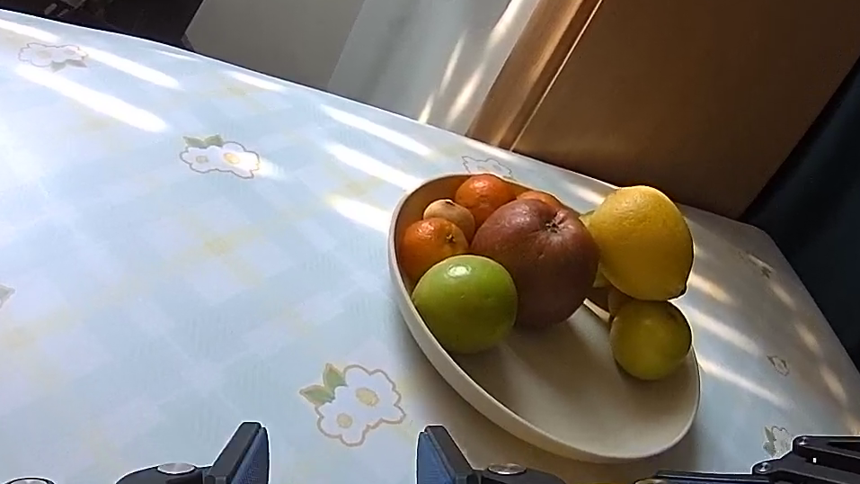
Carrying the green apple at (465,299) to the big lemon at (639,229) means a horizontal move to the right in the frame.
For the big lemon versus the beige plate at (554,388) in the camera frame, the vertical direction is up.
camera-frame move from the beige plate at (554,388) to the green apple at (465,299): 2.1 in to the left, 1.8 in up and 1.3 in back
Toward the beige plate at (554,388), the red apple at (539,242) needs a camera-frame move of 0.5 in to the right, 2.9 in down and 0.4 in forward.
